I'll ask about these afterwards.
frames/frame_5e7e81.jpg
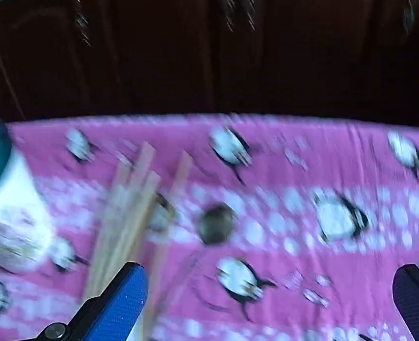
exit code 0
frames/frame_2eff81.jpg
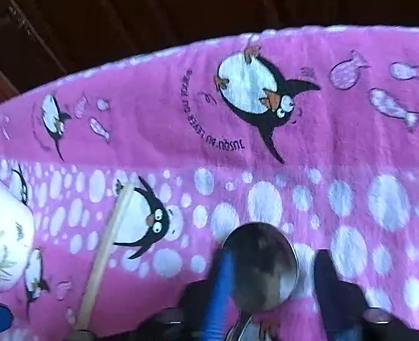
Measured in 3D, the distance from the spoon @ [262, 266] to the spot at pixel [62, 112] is 0.209 m.
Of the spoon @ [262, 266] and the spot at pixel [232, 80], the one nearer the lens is the spoon @ [262, 266].
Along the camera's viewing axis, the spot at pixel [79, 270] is 0.189 m out.
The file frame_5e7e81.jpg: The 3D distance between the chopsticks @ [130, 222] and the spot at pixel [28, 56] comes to 0.816 m.
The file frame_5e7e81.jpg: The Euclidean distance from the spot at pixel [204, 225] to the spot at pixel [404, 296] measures 0.240 m.
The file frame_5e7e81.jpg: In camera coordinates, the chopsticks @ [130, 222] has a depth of 0.325 m.
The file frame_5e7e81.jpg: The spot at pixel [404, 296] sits 0.083 m from the camera.
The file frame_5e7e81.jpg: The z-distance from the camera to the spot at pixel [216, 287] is 0.264 m.
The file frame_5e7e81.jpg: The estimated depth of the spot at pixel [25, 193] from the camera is 0.274 m.
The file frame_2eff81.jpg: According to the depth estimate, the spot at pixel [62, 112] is 0.238 m from the camera.
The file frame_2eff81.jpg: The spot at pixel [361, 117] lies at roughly 0.124 m from the camera.
